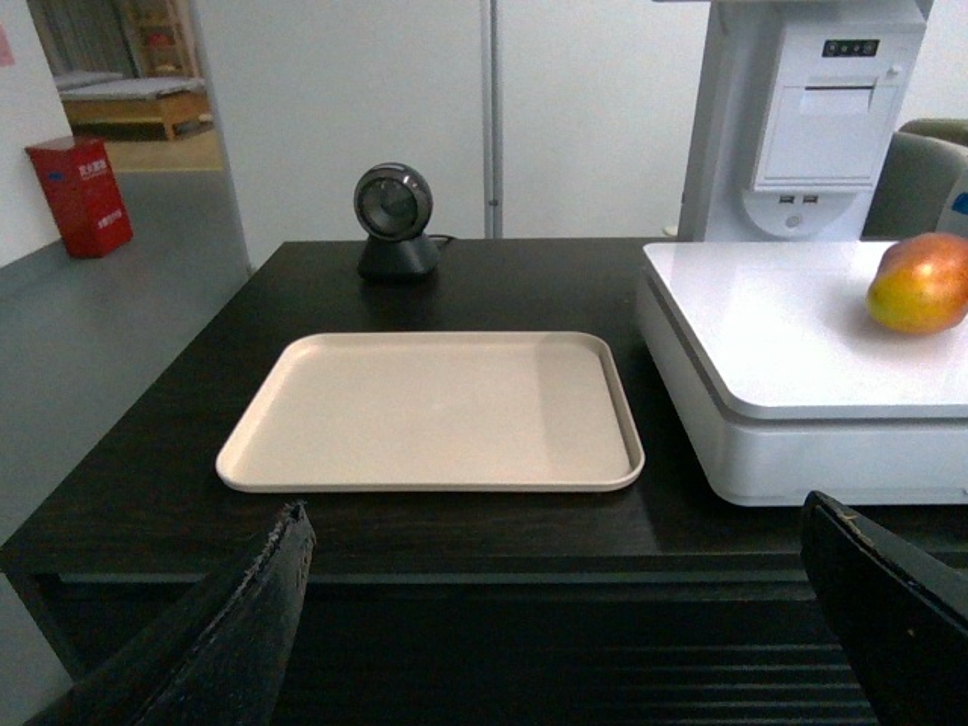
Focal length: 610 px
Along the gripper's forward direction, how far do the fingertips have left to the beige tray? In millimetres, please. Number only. 339
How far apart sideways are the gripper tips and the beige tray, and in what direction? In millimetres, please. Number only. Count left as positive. 114
